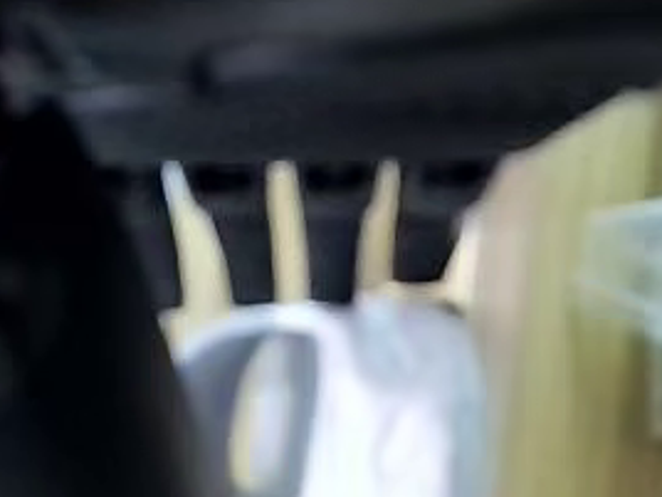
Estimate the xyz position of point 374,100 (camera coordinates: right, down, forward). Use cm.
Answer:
(0.4, -1.2, 6.2)

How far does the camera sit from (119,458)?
60mm

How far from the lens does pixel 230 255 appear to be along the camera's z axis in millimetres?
159

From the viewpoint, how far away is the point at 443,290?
0.165 metres

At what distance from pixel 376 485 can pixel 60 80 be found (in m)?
0.123

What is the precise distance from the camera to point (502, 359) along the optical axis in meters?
0.155

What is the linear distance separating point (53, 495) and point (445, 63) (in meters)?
0.044

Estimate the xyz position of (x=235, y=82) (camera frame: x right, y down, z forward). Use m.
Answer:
(-0.007, -0.013, 0.058)

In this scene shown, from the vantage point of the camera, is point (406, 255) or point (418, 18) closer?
point (418, 18)

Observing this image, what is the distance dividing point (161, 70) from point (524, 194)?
12.8 centimetres

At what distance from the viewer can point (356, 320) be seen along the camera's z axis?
0.170m

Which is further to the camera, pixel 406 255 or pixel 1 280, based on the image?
pixel 406 255

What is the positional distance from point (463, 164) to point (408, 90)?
0.164ft

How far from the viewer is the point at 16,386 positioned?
0.052 m

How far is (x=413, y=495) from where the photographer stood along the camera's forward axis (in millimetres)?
153

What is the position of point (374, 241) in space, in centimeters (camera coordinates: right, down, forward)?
(1.0, -0.2, 16.9)

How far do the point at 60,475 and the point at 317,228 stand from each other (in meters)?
0.106

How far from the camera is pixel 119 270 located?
0.061m

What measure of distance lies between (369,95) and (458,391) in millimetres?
101

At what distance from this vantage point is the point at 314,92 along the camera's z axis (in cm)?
6.0
